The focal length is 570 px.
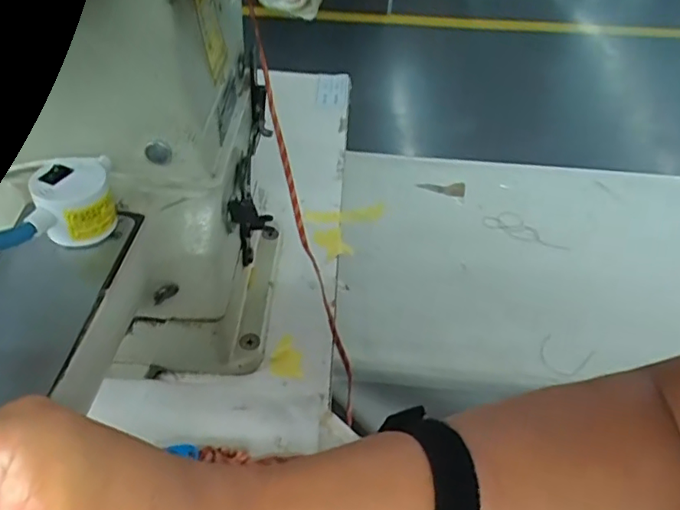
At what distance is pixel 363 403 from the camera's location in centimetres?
72.7

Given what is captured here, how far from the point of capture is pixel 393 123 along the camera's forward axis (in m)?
2.875

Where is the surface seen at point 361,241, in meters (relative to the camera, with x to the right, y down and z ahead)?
(0.031, -0.019, 0.825)

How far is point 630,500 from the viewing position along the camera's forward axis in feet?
0.847

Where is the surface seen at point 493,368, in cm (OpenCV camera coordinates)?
(18.3, 13.6, 68.6)

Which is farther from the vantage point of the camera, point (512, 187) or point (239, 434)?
point (512, 187)

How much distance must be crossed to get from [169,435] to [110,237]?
14.2cm

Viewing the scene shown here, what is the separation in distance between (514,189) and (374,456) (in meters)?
0.736

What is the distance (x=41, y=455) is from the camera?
0.172 metres

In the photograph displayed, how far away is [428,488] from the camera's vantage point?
0.227 meters

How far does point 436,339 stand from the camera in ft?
2.319

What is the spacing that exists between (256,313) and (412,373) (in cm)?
29.5

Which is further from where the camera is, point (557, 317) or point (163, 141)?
point (557, 317)

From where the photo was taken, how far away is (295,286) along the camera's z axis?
1.632 ft

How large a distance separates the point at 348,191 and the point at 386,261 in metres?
0.194

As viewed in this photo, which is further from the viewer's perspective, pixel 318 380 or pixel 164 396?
pixel 318 380

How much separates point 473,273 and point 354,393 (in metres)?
0.243

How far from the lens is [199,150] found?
32.6 centimetres

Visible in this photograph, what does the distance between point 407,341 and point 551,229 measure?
307mm

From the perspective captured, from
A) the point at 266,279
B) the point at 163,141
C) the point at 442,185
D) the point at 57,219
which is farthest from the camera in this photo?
the point at 442,185

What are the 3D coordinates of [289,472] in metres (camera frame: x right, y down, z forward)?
(-0.019, 0.081, 0.215)

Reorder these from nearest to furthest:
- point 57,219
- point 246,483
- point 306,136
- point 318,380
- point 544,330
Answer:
point 246,483
point 57,219
point 318,380
point 306,136
point 544,330

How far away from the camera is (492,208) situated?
0.874m
